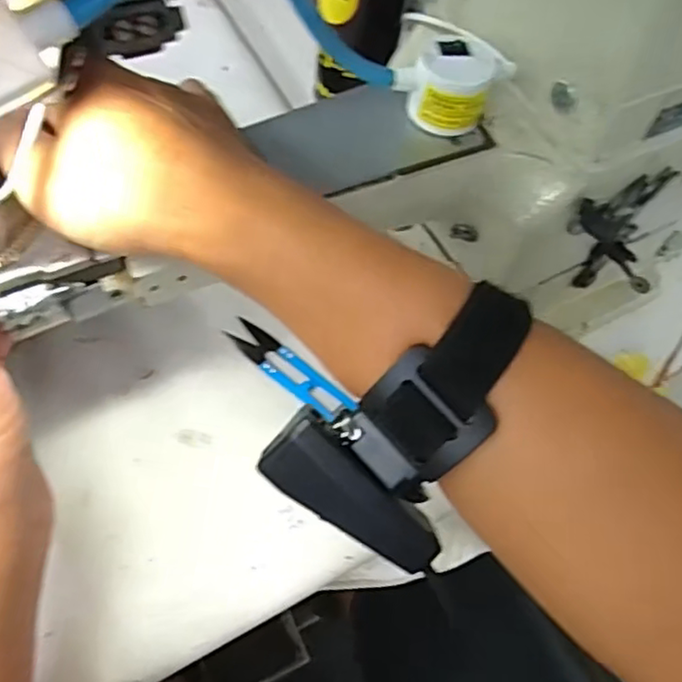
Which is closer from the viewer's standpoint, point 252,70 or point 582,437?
point 582,437

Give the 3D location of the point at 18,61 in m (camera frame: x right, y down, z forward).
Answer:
(-0.079, -0.068, 0.159)

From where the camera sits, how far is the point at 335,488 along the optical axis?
233 mm

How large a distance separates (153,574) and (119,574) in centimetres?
1.6

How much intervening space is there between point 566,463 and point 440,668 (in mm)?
326

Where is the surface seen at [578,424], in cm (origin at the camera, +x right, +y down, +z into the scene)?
(7.1, 2.5, 19.6)

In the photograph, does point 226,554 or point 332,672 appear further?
point 332,672

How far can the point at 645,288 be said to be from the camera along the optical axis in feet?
1.531

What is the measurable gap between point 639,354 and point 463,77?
0.808 feet

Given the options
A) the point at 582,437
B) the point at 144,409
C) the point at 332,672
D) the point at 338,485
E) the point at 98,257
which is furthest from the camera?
the point at 332,672

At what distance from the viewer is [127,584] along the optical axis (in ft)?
1.038

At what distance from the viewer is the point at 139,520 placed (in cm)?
33.0

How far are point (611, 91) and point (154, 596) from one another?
1.034 ft

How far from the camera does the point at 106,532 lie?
324mm

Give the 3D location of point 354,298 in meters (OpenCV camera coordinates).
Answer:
(0.004, -0.013, 0.205)

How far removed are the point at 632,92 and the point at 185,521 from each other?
11.52 inches

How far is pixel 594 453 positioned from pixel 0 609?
0.213 meters

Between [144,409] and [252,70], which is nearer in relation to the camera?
[144,409]

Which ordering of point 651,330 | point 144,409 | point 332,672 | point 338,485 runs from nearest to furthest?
point 338,485 → point 144,409 → point 651,330 → point 332,672

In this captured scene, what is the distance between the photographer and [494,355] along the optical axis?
198 millimetres

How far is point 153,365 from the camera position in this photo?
0.388 metres

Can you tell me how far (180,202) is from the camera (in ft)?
0.700

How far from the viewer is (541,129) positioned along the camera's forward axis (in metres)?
0.321
